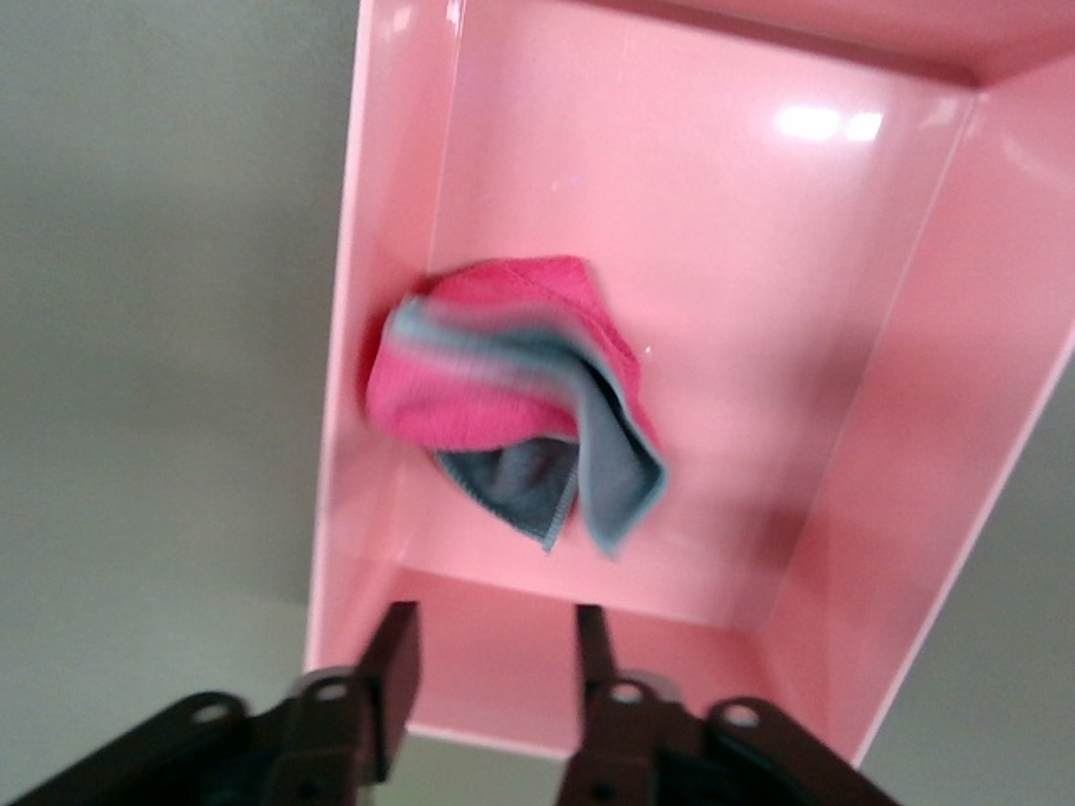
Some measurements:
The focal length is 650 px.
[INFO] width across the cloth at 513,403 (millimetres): 151
